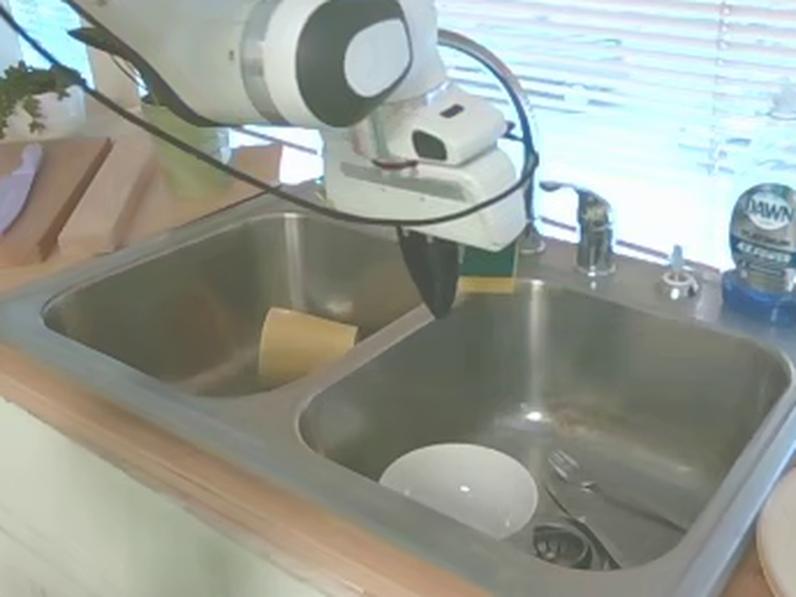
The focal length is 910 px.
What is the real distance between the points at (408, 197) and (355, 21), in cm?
19.2
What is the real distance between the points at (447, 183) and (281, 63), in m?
0.18
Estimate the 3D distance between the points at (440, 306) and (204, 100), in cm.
27.9
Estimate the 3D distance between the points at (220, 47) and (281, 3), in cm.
5.1
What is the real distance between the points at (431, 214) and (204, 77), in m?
0.21
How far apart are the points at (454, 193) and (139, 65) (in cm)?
24.3
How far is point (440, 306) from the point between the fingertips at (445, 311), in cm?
2.1
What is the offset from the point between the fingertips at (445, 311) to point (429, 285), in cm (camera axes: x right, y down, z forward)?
-1.3, -2.4, -2.3
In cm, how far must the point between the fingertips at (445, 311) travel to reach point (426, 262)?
6.1
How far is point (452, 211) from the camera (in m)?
0.72
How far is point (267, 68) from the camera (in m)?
0.58
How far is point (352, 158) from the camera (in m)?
0.77
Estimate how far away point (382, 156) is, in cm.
70.2
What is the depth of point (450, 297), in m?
0.81
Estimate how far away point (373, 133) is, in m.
0.69
